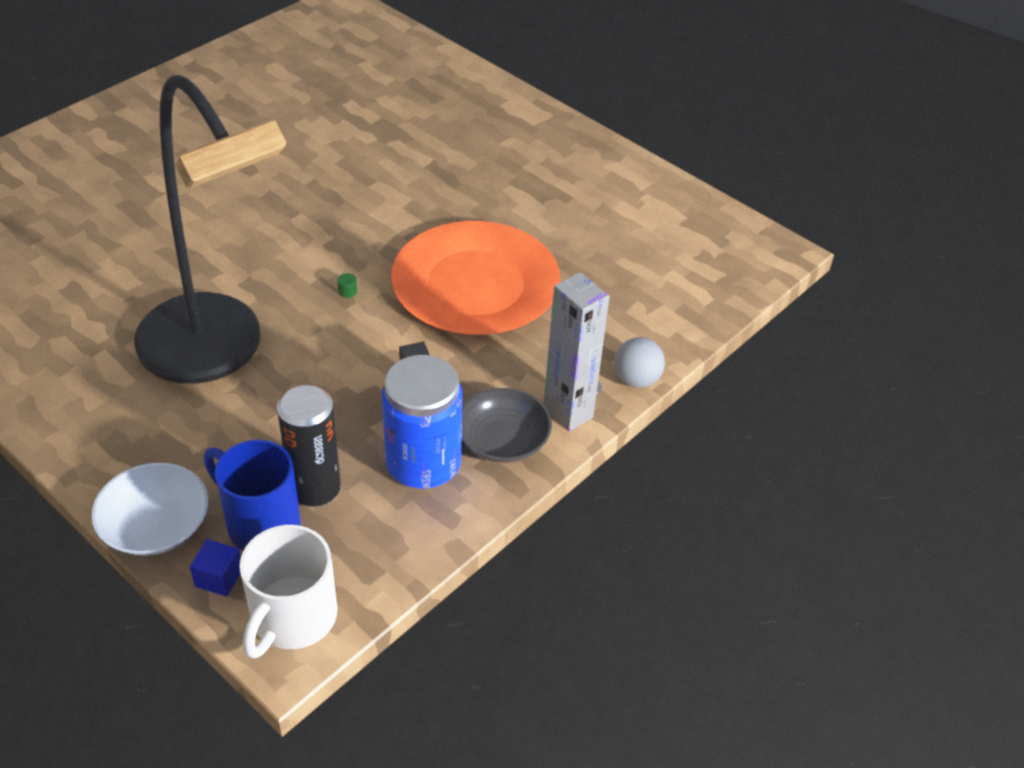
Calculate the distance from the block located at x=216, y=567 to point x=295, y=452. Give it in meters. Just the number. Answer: 0.13
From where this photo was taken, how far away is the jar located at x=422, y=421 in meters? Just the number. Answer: 1.19
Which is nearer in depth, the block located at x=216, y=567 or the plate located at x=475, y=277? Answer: block
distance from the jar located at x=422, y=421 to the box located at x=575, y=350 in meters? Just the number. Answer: 0.18
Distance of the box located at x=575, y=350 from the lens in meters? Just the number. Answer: 1.24
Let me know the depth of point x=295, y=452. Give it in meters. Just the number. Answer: 1.18
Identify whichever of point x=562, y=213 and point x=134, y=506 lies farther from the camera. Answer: point x=562, y=213
